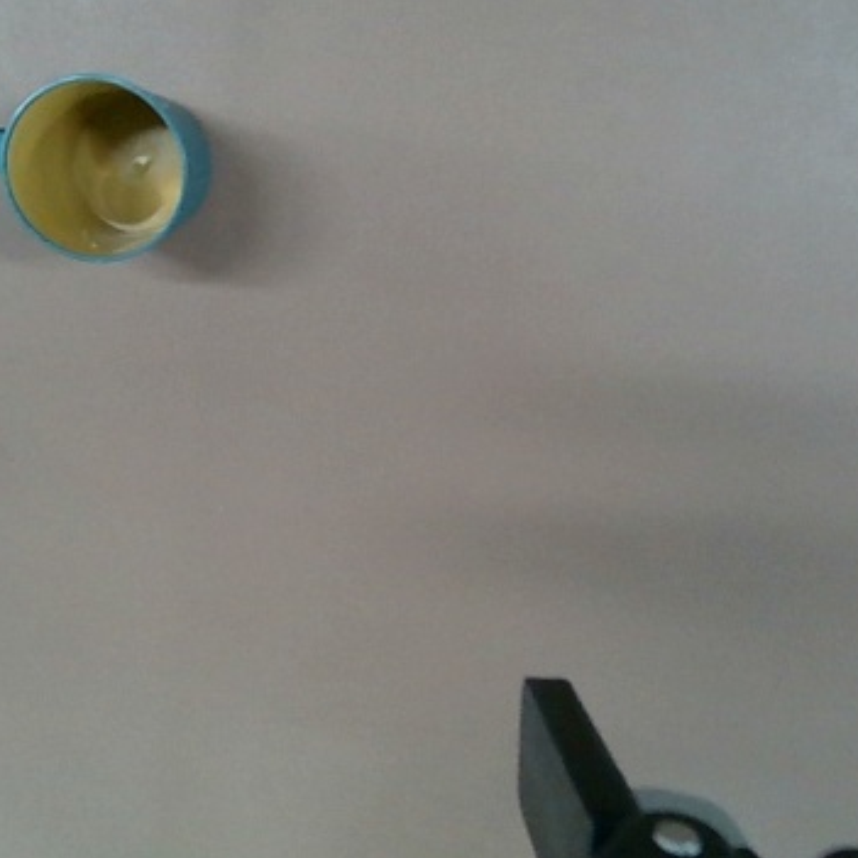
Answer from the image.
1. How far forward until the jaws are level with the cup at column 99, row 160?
35.8 cm
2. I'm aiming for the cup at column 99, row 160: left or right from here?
left
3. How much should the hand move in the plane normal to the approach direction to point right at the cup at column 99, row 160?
left 10.1 cm, then up 12.2 cm
